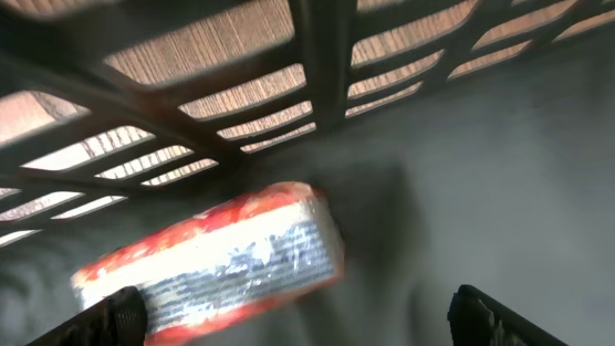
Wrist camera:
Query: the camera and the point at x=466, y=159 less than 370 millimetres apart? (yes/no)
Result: Yes.
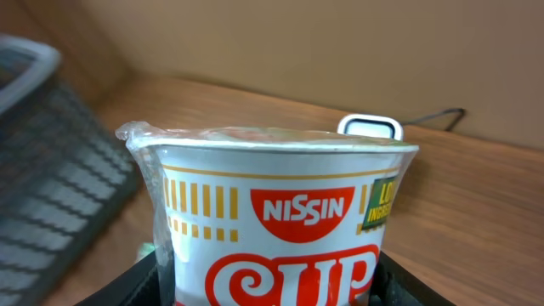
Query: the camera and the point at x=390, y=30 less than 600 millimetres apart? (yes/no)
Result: Yes.
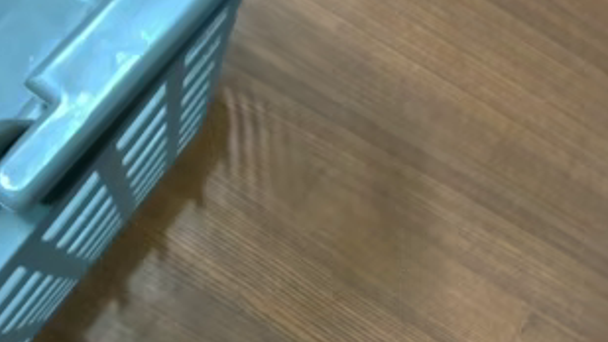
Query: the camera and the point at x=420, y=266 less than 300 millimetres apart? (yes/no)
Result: No.
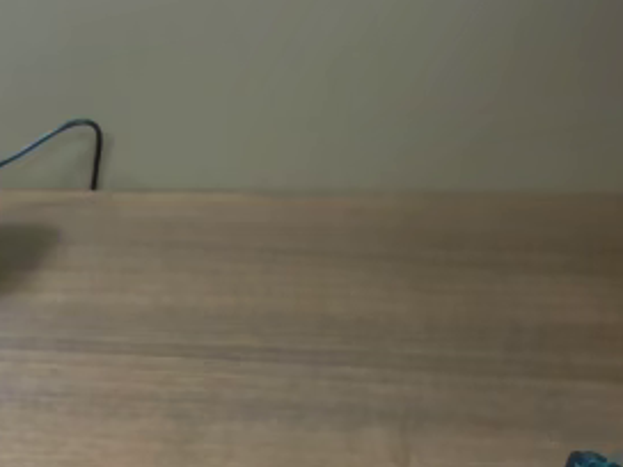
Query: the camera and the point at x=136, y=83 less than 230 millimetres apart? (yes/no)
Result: No.
